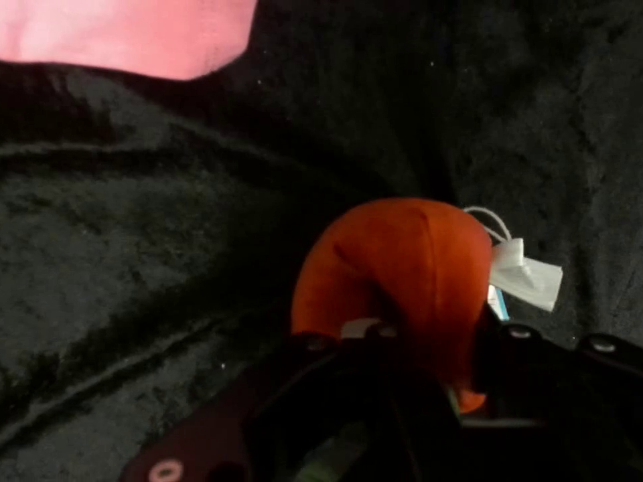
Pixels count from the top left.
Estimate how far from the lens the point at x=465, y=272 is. 13.9 cm
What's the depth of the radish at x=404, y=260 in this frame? 14.3 cm
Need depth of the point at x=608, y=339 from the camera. 11.9 cm
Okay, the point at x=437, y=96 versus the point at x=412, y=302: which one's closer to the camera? the point at x=412, y=302
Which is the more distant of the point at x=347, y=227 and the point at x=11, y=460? the point at x=11, y=460
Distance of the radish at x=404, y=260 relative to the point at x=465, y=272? 1.8 cm
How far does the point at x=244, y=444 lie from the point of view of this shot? 8.9 cm
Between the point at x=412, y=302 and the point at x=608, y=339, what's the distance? 4.9 cm
